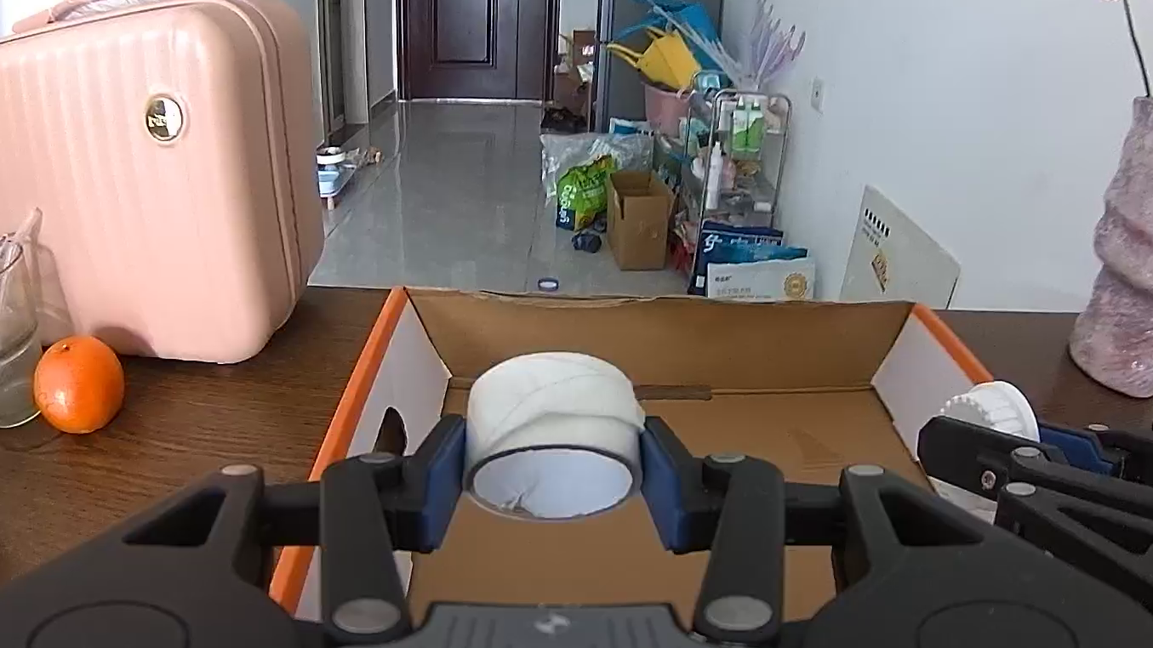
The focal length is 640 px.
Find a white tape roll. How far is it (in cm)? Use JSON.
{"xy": [556, 423], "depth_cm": 13.4}
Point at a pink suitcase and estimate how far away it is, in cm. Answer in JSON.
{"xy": [154, 131], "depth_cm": 30.2}
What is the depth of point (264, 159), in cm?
35.0
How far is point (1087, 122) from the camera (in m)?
0.64
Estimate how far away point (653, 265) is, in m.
2.22
